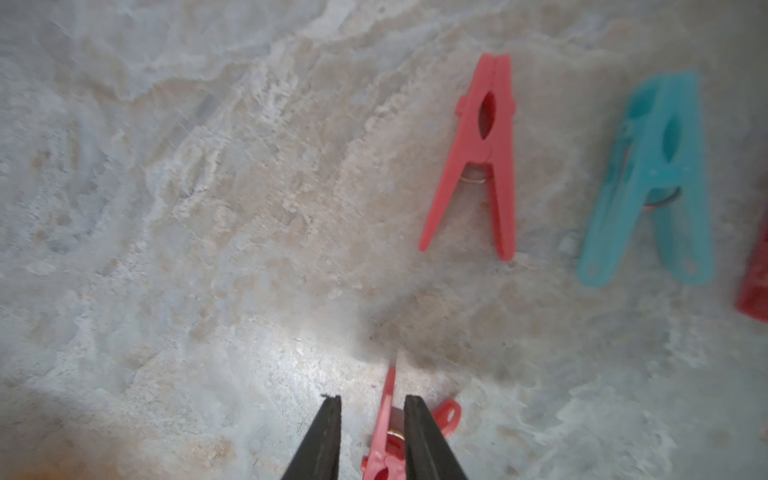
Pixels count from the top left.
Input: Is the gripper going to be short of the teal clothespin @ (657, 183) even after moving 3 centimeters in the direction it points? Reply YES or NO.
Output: NO
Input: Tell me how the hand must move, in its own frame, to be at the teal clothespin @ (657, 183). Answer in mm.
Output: right by 77 millimeters, then up by 71 millimeters, then forward by 12 millimeters
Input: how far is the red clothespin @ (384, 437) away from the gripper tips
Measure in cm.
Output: ~1.8 centimeters
